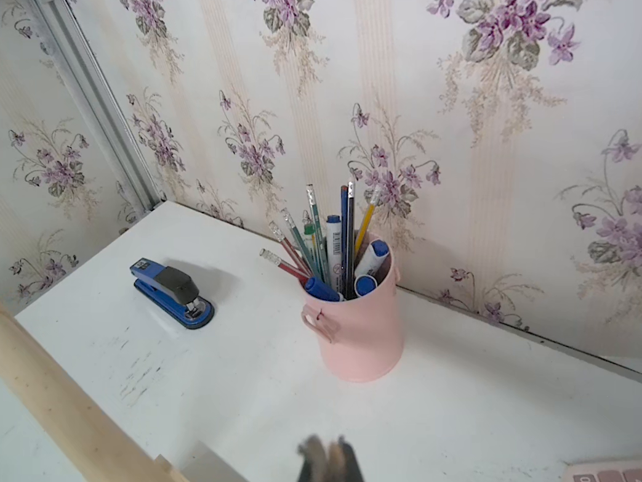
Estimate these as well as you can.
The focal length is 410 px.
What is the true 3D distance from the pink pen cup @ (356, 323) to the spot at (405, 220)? It's about 153 mm.
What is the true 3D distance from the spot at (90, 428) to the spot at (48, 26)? It's about 671 mm.
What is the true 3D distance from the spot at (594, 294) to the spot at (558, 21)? It's about 240 mm.
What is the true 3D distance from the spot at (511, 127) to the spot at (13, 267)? It's about 750 mm.
